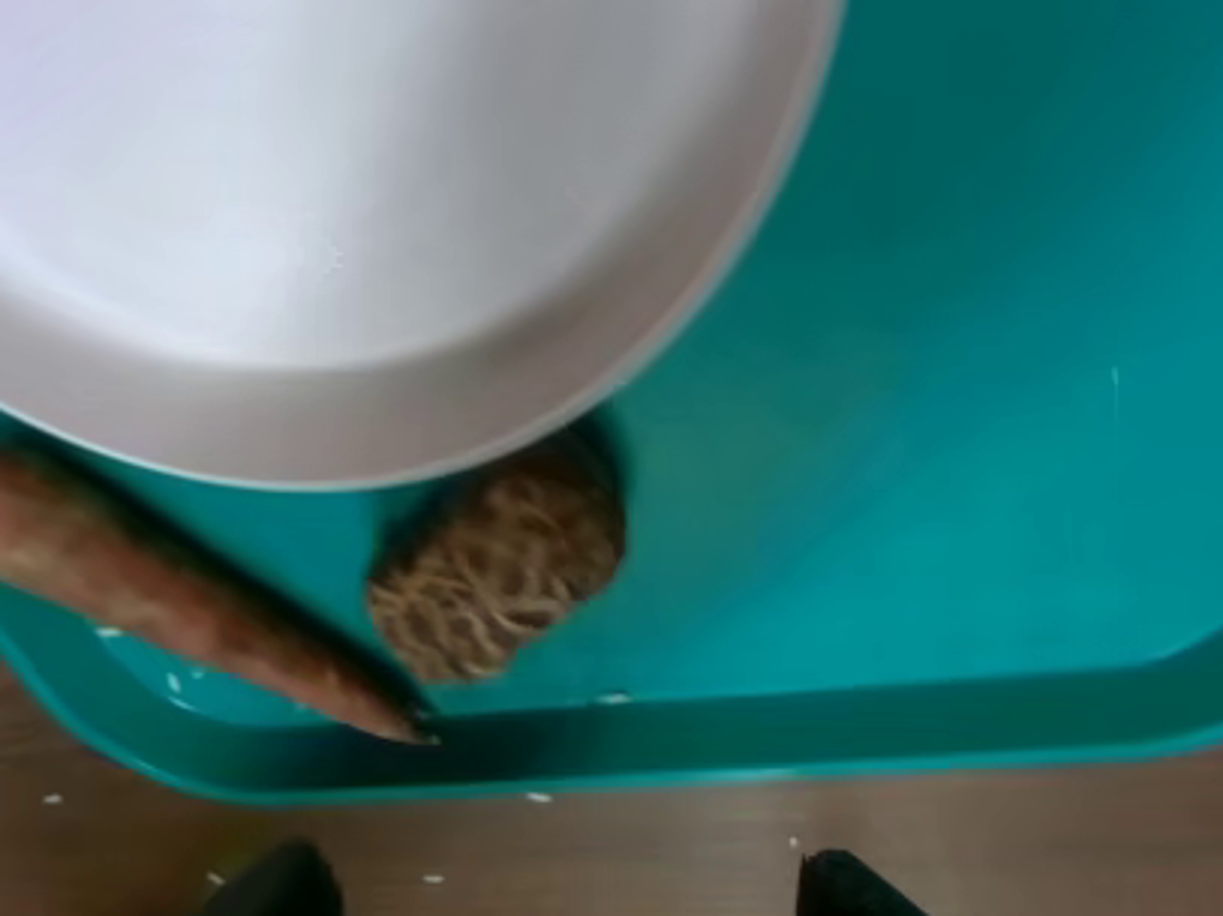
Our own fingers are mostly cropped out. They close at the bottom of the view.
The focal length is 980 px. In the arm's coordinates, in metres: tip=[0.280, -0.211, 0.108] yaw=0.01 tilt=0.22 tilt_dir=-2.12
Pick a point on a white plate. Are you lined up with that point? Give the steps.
White plate: at (295, 238)
Going straight down, the gripper lands at: (638, 367)
Error right in the picture ≈ -0.061 m
Error up in the picture ≈ 0.024 m
Picture right, in the arm's axes = (cos(yaw), sin(yaw)) = (cos(0.01), sin(0.01)) = (1.000, 0.010)
Picture up, in the arm's axes = (-sin(yaw), cos(yaw)) = (-0.010, 1.000)
Move = error right · picture right + error up · picture up = -0.061 · (1.000, 0.010) + 0.024 · (-0.010, 1.000) = (-0.061, 0.023) m
Target = tip + move = (0.280, -0.211) + (-0.061, 0.023) = (0.219, -0.188) m
Length of the move = √((-0.061)² + 0.023²) = 0.065 m
Lined up (within 0.02 m)? 0.065 ≥ 0.02, so no
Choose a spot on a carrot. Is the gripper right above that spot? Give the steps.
Carrot: at (19, 515)
Going straight down, the gripper lands at: (638, 367)
Error right in the picture ≈ -0.123 m
Error up in the picture ≈ -0.032 m
Picture right, in the arm's axes = (cos(yaw), sin(yaw)) = (cos(0.01), sin(0.01)) = (1.000, 0.010)
Picture up, in the arm's axes = (-sin(yaw), cos(yaw)) = (-0.010, 1.000)
Move = error right · picture right + error up · picture up = -0.123 · (1.000, 0.010) + (-0.032) · (-0.010, 1.000) = (-0.123, -0.033) m
Target = tip + move = (0.280, -0.211) + (-0.123, -0.033) = (0.157, -0.244) m
Length of the move = √((-0.123)² + (-0.033)²) = 0.127 m
Lined up (within 0.02 m)? 0.127 ≥ 0.02, so no
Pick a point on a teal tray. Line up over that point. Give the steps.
Teal tray: at (1056, 430)
Going straight down, the gripper lands at: (638, 367)
Error right in the picture ≈ 0.079 m
Error up in the picture ≈ -0.007 m
Picture right, in the arm's axes = (cos(yaw), sin(yaw)) = (cos(0.01), sin(0.01)) = (1.000, 0.010)
Picture up, in the arm's axes = (-sin(yaw), cos(yaw)) = (-0.010, 1.000)
Move = error right · picture right + error up · picture up = 0.079 · (1.000, 0.010) + (-0.007) · (-0.010, 1.000) = (0.079, -0.006) m
Target = tip + move = (0.280, -0.211) + (0.079, -0.006) = (0.359, -0.217) m
Length of the move = √(0.079² + (-0.006)²) = 0.079 m
Lined up already (within 0.02 m)? 0.079 ≥ 0.02, so no
